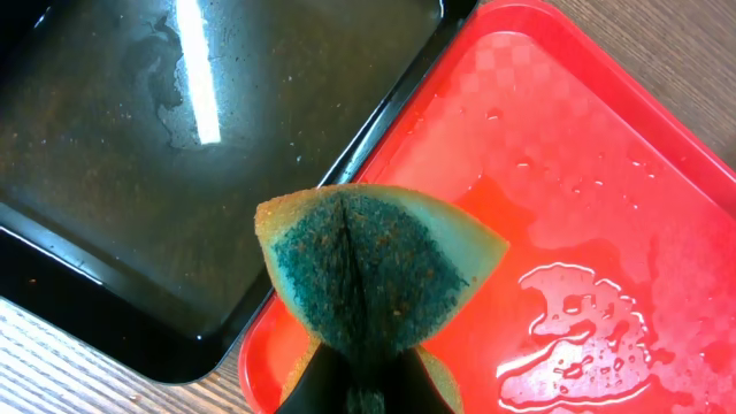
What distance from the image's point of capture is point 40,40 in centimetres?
19.3

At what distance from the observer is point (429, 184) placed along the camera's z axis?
0.233 metres

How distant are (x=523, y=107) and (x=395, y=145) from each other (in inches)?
3.47

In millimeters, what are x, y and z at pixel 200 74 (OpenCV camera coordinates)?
(-93, -74, 206)

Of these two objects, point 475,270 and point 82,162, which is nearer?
point 475,270

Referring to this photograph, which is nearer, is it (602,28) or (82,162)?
(82,162)

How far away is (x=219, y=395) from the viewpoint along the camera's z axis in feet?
0.747

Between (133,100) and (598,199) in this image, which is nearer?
(133,100)

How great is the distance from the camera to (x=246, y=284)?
21.9cm

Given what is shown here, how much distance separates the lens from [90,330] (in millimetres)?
180

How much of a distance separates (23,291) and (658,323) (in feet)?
1.273

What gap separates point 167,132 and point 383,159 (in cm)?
12.3

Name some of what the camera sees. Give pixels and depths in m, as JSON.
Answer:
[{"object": "tray", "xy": [587, 322], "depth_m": 0.260}, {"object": "green-yellow sponge", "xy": [374, 270], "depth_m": 0.076}, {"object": "black pan", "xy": [173, 137], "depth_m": 0.206}]

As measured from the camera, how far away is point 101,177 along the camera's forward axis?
20.3 cm

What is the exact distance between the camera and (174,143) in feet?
0.679

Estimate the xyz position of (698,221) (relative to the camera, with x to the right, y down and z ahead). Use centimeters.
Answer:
(23.8, 1.0, 26.6)

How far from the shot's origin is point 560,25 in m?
0.224

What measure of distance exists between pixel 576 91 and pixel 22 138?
0.325 meters
